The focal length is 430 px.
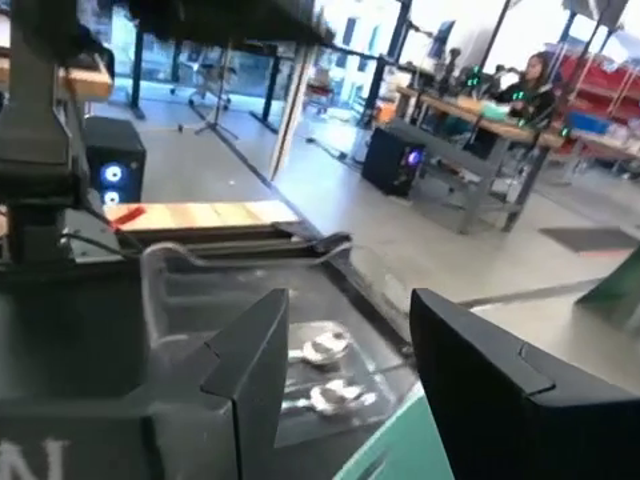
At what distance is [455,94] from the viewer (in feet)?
11.73

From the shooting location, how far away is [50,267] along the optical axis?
1.532 feet

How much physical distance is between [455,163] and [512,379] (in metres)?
3.45

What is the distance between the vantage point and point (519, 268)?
115.07 inches

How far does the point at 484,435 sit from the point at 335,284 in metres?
0.54

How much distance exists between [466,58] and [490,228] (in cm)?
152.6

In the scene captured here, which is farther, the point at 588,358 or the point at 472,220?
the point at 472,220

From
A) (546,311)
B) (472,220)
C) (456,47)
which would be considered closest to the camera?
(546,311)

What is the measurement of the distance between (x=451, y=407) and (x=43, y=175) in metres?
0.45

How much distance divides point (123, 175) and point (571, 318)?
8.183 feet

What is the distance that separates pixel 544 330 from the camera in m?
2.31

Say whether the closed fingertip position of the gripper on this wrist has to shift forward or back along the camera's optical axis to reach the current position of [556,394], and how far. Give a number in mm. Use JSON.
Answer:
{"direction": "back", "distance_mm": 50}

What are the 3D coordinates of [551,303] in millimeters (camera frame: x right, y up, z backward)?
(1392, -379, -2598)

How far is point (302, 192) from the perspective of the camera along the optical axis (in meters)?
3.15

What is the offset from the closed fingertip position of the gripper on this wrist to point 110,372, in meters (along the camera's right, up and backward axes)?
(-0.198, -0.101, -0.277)

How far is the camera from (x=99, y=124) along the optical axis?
1943mm

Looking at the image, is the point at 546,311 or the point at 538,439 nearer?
the point at 538,439

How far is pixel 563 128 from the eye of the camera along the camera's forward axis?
10.938ft

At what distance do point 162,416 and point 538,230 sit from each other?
4.13 metres

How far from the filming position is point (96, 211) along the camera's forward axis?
1.830 ft

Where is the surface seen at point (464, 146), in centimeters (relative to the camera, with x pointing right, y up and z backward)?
(112.4, 73.3, -335.4)

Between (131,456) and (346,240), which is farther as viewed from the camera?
(346,240)

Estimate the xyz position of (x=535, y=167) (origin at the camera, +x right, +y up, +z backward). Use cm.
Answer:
(168.7, 57.2, -337.4)

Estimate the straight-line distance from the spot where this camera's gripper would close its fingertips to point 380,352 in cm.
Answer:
41.2

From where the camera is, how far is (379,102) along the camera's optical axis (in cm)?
452.4

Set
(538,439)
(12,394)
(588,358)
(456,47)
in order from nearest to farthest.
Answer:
(538,439), (12,394), (588,358), (456,47)

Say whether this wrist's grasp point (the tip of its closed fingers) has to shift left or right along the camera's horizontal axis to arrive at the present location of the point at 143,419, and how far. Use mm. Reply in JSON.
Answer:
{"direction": "left", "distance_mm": 24}
